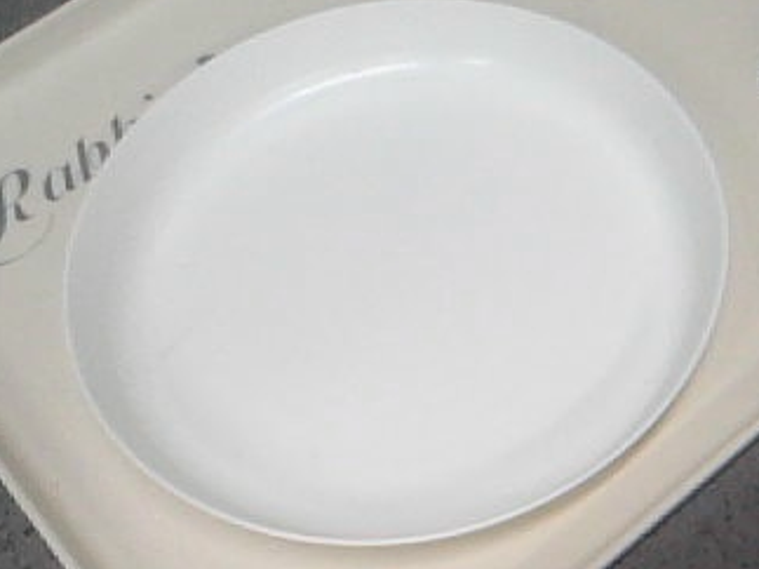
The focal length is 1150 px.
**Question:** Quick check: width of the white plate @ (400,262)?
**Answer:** 18.3 cm

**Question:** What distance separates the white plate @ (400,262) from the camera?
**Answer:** 33.9 cm

